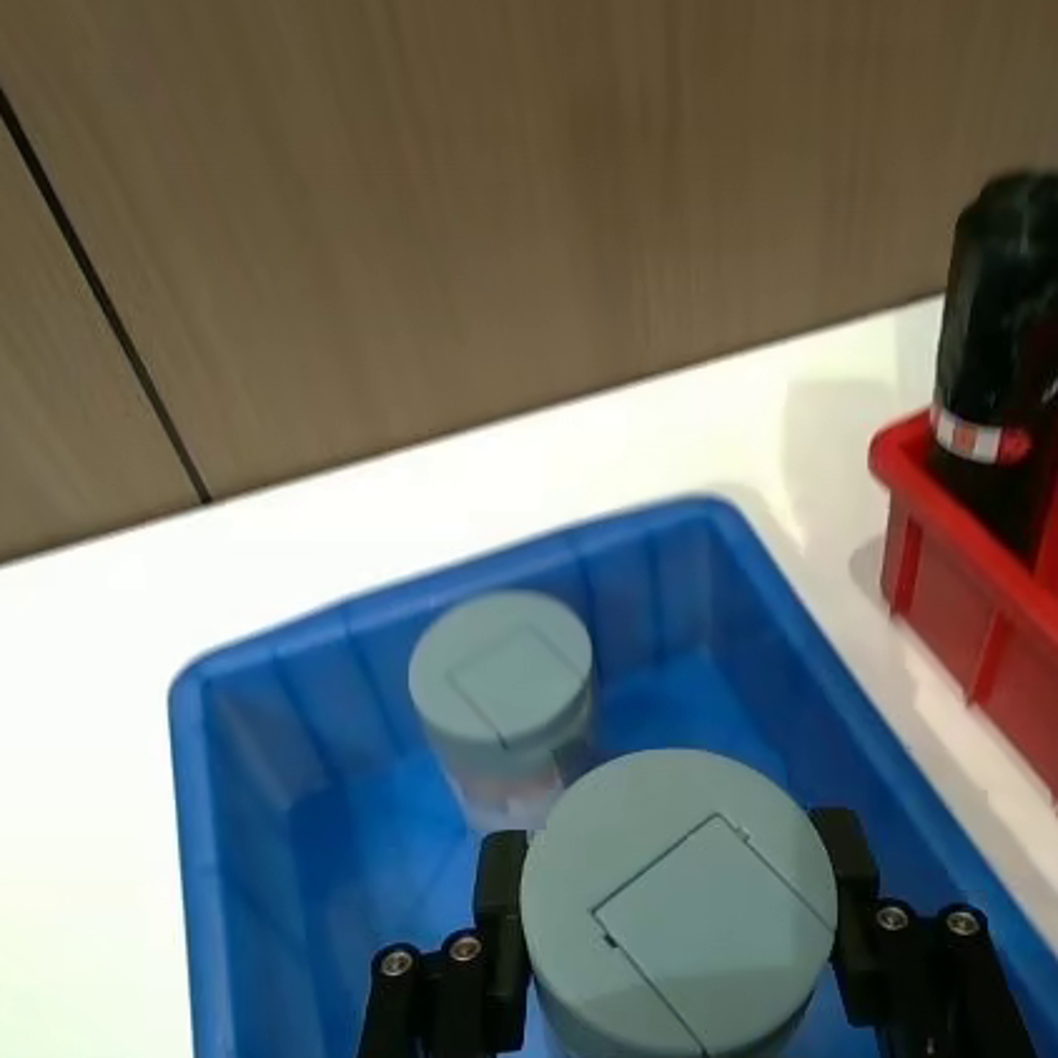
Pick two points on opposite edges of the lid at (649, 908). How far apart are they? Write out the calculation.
Physical span ≈ 5.0 cm
Endpoints: (525, 920), (835, 891)
Span in the image = √((835 − 525)² + (920 − 891)²) = 311 px
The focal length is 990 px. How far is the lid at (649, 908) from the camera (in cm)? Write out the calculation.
Distance = focal length × physical span / span in the image = 990 × 5.0 / 311 = 15.9 cm
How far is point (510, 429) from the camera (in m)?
0.471
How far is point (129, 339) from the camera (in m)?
0.387
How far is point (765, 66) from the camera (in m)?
0.412
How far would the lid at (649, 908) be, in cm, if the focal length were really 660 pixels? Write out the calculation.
Distance = focal length × physical span / span in the image = 660 × 5.0 / 311 = 10.6 cm
